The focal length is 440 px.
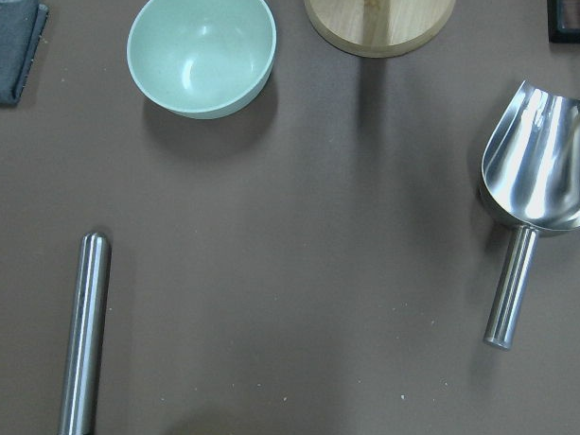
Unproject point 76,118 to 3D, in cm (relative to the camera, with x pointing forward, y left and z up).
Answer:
(44.7, 21.7, 10.0)

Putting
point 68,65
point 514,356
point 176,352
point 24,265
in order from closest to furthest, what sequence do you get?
point 514,356 < point 176,352 < point 24,265 < point 68,65

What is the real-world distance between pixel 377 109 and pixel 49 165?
1.072ft

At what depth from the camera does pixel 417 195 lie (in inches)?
15.36

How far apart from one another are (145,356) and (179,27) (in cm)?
30.9

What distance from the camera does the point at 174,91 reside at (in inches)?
16.50

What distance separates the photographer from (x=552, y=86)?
39.6cm

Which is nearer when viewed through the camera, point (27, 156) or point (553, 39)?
point (553, 39)

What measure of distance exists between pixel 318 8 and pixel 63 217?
1.049ft

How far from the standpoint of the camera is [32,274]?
16.40 inches

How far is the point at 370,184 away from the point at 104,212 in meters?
0.253

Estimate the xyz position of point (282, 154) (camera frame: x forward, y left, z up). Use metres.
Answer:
(0.413, 0.007, 0.059)

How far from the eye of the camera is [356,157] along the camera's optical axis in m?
0.404

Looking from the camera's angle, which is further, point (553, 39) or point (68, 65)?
point (68, 65)

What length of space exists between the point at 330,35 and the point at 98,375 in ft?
1.248

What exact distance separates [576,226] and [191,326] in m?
0.323

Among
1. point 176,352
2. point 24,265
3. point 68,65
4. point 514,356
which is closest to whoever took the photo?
point 514,356

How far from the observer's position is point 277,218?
0.400m

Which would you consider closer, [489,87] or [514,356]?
[514,356]

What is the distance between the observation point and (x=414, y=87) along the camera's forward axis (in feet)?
1.352

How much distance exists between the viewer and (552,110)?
1.234ft

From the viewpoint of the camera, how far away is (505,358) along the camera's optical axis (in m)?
0.354

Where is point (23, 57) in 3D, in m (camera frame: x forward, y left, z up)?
(0.458, 0.278, 0.167)
